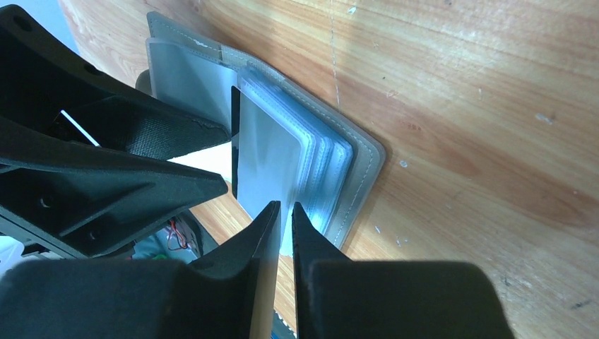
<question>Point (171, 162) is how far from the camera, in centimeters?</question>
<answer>15.2 centimeters, roughly.</answer>
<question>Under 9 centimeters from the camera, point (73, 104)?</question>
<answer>nope</answer>
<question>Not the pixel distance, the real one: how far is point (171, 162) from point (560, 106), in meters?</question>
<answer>~0.150 meters</answer>
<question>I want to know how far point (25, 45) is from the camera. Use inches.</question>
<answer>It's roughly 5.5 inches from the lens.</answer>
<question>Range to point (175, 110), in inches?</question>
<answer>6.9 inches.</answer>
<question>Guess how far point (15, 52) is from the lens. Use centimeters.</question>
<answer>Point (15, 52) sits about 14.1 centimeters away.</answer>
